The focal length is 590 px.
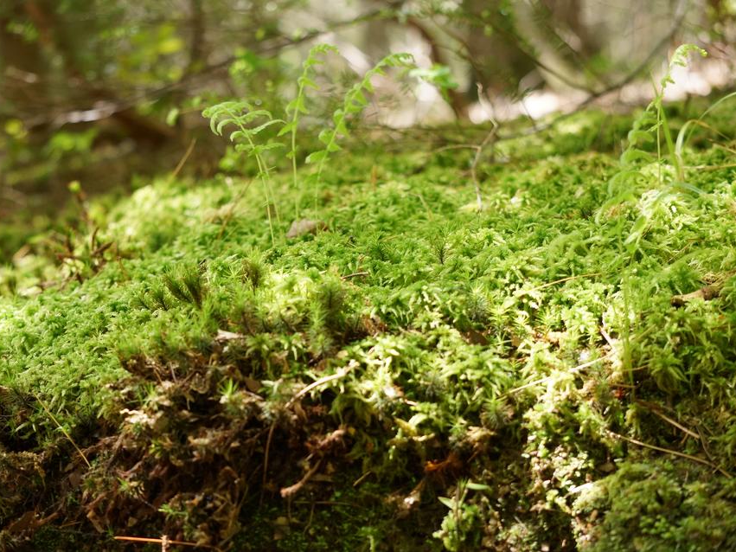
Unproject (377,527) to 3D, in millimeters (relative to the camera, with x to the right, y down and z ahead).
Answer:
(35, 930, 2166)

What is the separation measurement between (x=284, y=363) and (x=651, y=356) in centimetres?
139

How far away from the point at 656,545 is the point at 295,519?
48.8 inches

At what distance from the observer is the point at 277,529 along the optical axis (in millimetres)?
2204

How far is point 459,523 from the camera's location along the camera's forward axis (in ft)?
6.75

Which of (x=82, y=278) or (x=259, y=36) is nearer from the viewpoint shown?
(x=82, y=278)

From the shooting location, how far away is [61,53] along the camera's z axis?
558 cm

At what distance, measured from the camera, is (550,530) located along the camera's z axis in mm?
2073

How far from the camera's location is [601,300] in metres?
2.44

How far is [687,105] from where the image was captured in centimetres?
424

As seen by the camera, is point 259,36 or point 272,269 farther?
point 259,36

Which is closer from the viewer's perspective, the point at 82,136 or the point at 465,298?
the point at 465,298

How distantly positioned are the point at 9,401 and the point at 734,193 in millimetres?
3480

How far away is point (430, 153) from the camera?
13.9ft

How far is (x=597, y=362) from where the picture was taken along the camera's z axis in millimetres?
2234

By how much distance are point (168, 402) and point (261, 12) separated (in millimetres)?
4228

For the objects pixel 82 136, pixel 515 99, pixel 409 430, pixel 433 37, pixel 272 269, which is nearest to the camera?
pixel 409 430

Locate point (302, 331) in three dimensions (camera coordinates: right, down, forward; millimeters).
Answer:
(-266, 226, 2370)

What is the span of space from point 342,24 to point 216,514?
12.1 feet

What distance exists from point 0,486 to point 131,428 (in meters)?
0.61

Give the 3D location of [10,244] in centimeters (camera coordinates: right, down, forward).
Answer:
(-285, -25, 466)

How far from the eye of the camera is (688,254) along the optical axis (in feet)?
8.25

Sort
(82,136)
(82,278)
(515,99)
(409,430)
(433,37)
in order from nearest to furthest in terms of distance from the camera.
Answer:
(409,430) → (82,278) → (515,99) → (82,136) → (433,37)
